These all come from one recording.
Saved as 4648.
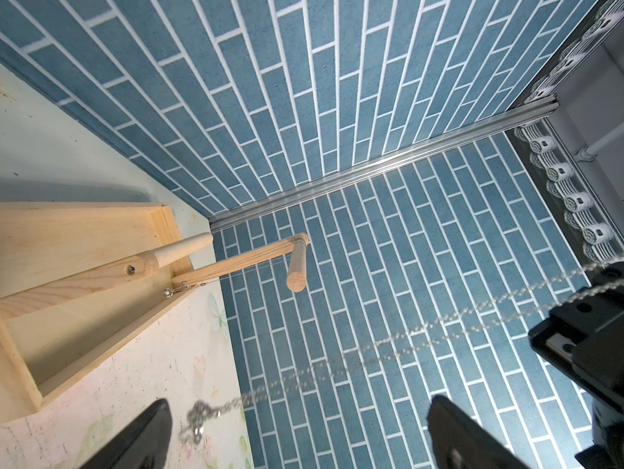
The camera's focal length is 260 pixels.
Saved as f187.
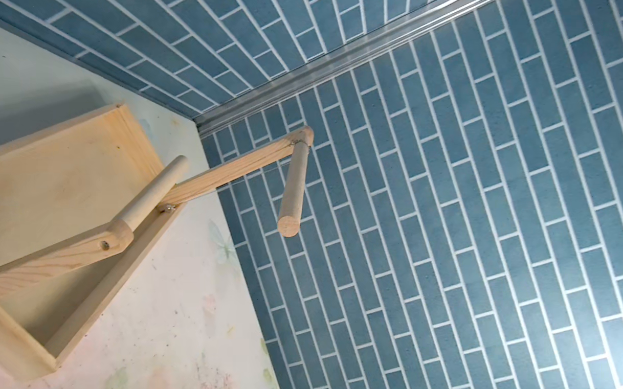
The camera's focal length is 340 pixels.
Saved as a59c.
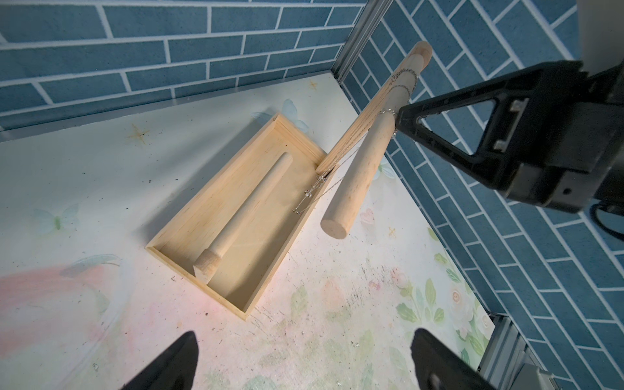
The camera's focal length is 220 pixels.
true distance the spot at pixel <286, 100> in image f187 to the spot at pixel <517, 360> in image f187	668 mm
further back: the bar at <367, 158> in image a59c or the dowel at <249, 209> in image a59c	the dowel
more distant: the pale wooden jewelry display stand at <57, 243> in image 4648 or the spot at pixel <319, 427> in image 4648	the spot at pixel <319, 427> in image 4648
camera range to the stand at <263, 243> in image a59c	355 mm
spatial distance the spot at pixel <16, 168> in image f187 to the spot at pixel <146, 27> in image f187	244 mm
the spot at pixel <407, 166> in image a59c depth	571 mm
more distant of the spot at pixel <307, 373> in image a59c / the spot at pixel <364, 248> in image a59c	the spot at pixel <364, 248> in image a59c
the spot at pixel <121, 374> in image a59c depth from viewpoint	248 mm
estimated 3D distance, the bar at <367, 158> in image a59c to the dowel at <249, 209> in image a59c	123 mm
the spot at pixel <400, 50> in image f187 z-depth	694 mm
